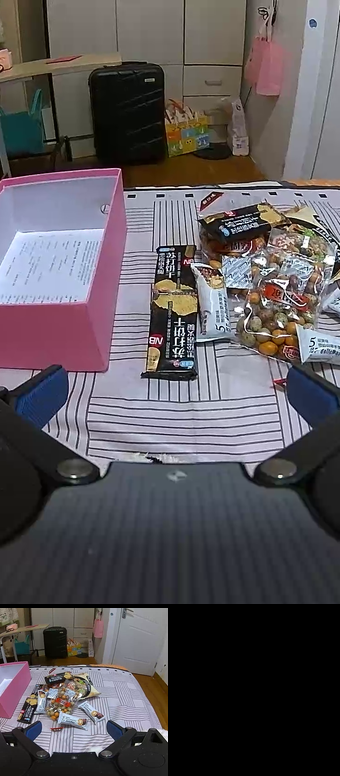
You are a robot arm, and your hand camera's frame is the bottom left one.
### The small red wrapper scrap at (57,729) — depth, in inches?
Its depth is about 12.9 in.

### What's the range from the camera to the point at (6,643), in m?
Roughly 1.207 m from the viewpoint.

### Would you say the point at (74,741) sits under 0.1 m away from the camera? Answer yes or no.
No

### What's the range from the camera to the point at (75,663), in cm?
Close to 164.5 cm.

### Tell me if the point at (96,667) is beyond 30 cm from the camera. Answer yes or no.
Yes

